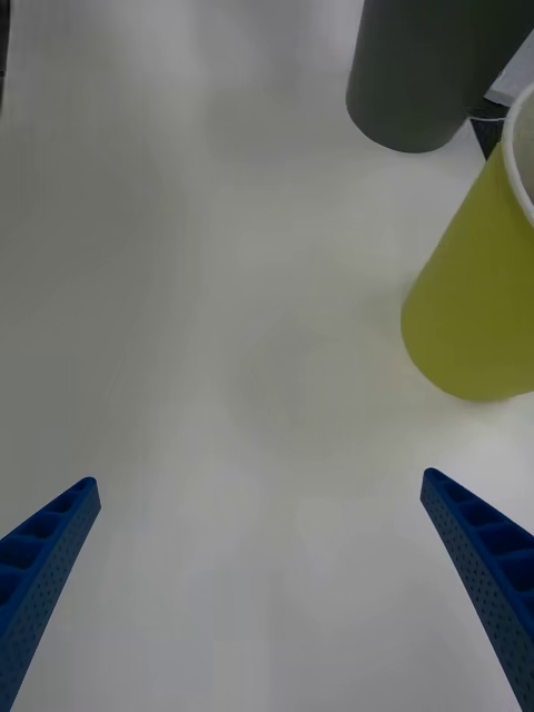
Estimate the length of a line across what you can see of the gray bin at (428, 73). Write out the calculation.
Real size ≈ 17.4 cm
Edges: (349, 76), (498, 76)
Size in pixels = 498 − 349 = 149 px
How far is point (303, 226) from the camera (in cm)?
50.3
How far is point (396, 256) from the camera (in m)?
0.500
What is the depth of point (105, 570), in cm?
35.1
